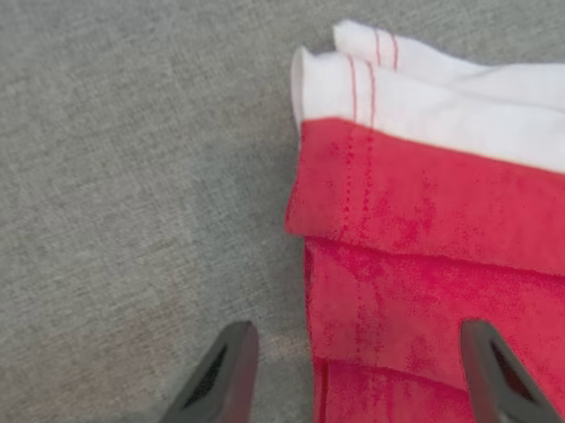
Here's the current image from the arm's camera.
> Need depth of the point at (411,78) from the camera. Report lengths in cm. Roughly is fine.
14cm
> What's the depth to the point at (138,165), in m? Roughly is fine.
0.15m
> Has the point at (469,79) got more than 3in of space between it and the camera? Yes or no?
Yes
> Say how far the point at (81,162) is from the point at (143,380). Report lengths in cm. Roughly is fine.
6cm
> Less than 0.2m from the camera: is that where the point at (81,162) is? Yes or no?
Yes
